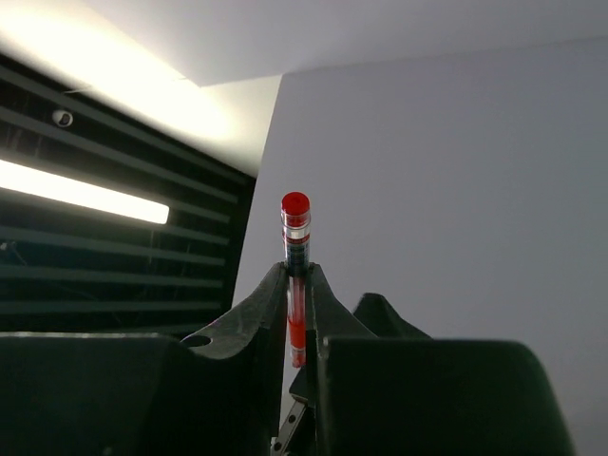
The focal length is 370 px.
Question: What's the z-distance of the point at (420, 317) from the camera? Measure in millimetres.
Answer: 729 mm

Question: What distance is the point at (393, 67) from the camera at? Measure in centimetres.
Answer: 87.0 cm

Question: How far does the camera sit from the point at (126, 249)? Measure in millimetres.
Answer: 2244 mm

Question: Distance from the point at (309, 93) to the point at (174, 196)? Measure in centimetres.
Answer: 178.2 cm

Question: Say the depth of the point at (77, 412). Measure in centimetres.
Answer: 3.0 cm

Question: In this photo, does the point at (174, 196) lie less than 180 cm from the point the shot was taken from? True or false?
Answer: false

